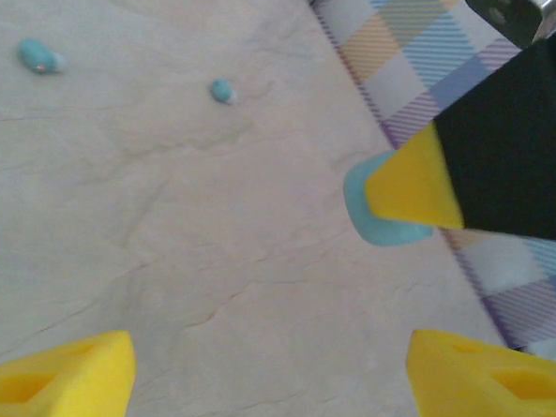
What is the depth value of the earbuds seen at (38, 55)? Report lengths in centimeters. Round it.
The depth of the earbuds seen at (38, 55) is 23 centimeters.
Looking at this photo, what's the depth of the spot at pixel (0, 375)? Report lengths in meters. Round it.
The camera sees the spot at pixel (0, 375) at a depth of 0.07 meters.
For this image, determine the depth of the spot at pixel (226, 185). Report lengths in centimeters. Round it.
From the lens, the spot at pixel (226, 185) is about 30 centimeters away.
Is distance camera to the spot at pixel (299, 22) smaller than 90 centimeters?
yes
